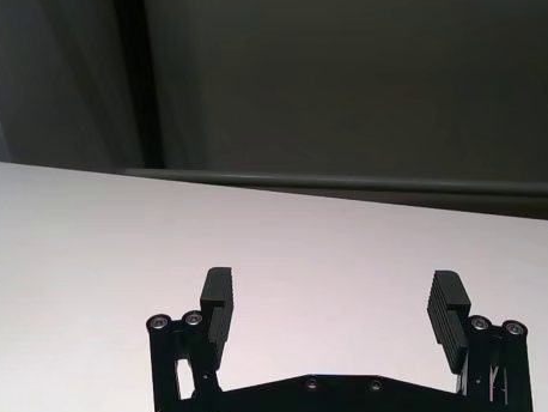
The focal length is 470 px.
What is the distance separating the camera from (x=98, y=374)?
27.7cm

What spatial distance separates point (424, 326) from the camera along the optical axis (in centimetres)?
30.1

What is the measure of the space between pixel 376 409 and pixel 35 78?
716mm

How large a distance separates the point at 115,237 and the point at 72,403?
0.173 meters

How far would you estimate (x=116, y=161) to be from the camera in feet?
3.043

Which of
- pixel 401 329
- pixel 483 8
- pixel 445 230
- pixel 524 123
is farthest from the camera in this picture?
pixel 524 123

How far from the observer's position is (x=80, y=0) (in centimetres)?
79.4

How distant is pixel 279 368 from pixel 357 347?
50 millimetres

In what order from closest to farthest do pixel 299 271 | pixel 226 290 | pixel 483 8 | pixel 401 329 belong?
pixel 226 290 < pixel 401 329 < pixel 299 271 < pixel 483 8

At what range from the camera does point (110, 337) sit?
304mm

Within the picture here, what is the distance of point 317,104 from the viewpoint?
89.4 centimetres

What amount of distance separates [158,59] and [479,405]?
0.925 m

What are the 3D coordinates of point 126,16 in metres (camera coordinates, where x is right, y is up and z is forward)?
(-0.277, 0.356, 0.913)

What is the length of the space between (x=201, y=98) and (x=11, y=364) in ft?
2.342

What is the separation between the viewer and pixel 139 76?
96.3 centimetres

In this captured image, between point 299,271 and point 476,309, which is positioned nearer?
point 476,309

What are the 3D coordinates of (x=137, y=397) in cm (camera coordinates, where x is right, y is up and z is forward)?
(-7.6, -10.6, 26.2)

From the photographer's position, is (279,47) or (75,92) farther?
(279,47)

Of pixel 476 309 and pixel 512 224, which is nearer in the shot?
pixel 476 309

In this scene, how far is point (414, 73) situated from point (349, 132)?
15.8 cm

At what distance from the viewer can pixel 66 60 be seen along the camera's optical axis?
758 mm

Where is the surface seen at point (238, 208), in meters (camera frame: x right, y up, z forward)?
(-0.033, -0.003, 0.448)

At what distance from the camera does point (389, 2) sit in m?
0.788
